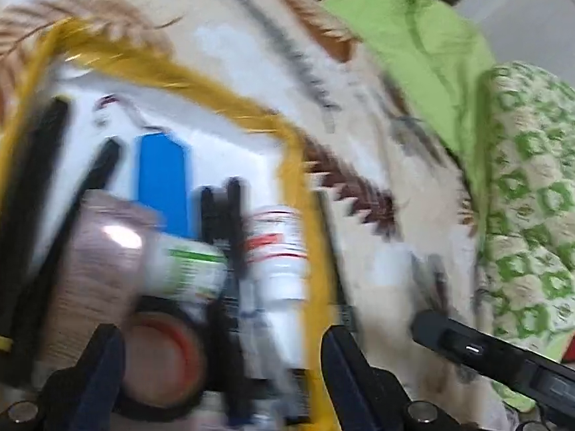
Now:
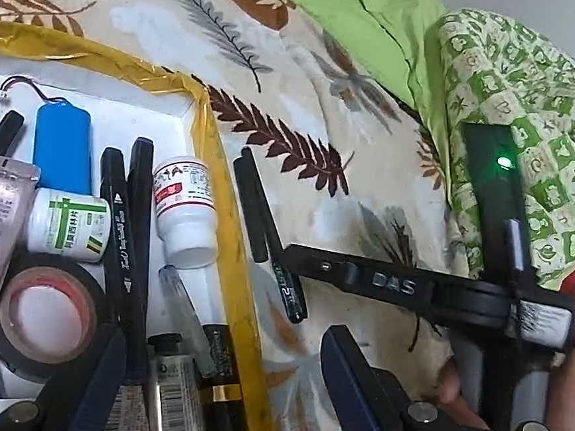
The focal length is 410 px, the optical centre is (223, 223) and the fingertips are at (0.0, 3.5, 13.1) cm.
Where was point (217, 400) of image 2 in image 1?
out of view
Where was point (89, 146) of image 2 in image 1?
[186, 182]
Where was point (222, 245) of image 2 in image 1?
[311, 295]
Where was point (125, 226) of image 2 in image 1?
[233, 275]
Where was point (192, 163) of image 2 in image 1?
[291, 214]
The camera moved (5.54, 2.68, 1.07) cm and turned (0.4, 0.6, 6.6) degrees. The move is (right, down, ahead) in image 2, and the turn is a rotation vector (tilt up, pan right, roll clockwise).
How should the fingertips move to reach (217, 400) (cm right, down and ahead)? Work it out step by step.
Same point in image 1: out of view, so can't triangulate
Depth ~ 19.1 cm
Right of the camera ~ -0.3 cm
Down from the camera ~ 8.9 cm
From the fingertips = (right, down, depth) - fingertips = (-0.3, 8.9, 19.1) - (0.0, 3.5, 13.1) = (-0.3, 5.4, 6.0) cm
Between the fingers? no
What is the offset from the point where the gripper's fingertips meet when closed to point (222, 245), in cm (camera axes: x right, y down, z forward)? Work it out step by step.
Same point in image 1: (311, 295)
Lens distortion: small
Corrected for the turn = (311, 295) rotated by (-0.4, -0.6, -6.6) degrees = (314, 287)
Parallax in x = 314 - 222 = 92 px
Pixels from centre = 314 - 223 = 91 px
Depth = (focal length * move right - pixels from centre * move ahead) / parallax = (410 * 5.54 - 91 * 1.07) / 92 = (2271.4 - 97.37) / 92 = 2174.03 / 92 = 23.6 cm
Right of the camera = (x - centre x) * depth / focal length = (222 - 223) * 23.6 / 410 = -0.1 cm
Down from the camera = (y - centre y) * depth / focal length = (245 - 223) * 23.6 / 410 = 1.3 cm
From the fingertips = (right, down, depth) - fingertips = (-0.1, 1.3, 23.6) - (0.0, 3.5, 13.1) = (-0.1, -2.2, 10.5) cm
Between the fingers? no
